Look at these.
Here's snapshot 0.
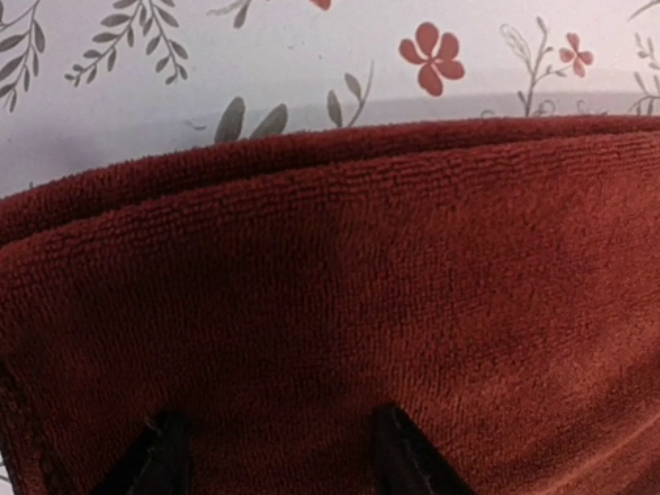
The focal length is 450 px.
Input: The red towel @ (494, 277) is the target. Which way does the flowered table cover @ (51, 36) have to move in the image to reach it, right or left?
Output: Right.
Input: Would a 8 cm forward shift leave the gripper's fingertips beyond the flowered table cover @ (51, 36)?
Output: Yes.
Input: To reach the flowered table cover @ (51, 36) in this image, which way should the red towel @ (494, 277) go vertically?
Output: Up.
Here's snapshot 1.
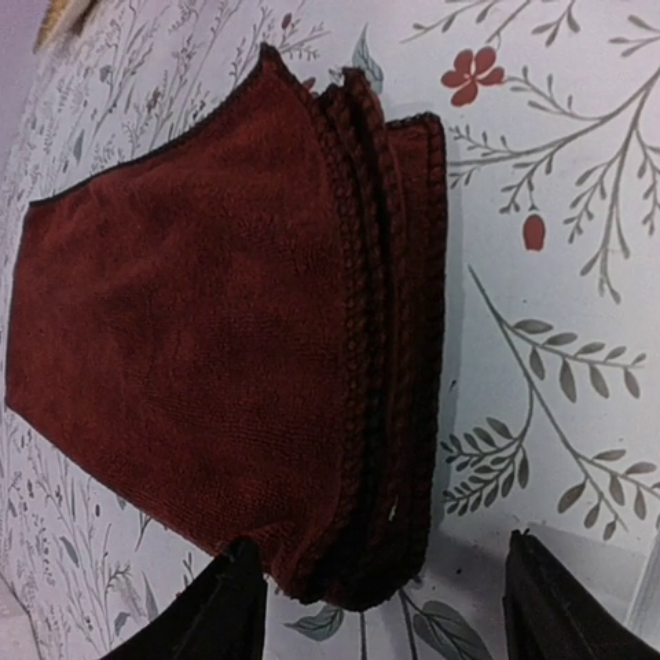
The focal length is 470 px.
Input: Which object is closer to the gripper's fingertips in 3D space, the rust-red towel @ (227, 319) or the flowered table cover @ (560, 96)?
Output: The rust-red towel.
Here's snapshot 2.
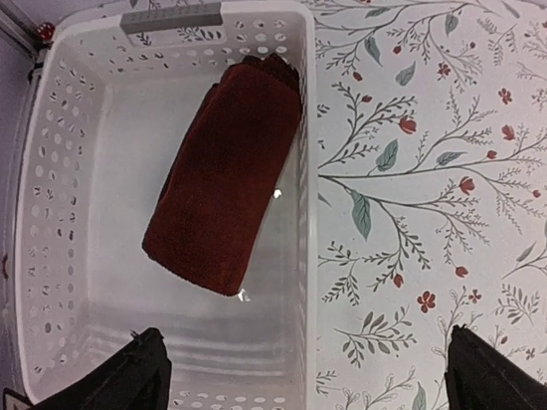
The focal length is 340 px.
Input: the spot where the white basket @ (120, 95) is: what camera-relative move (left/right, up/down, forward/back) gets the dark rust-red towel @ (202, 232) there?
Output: Left by 11.0 cm, then up by 11.5 cm, then forward by 7.3 cm.
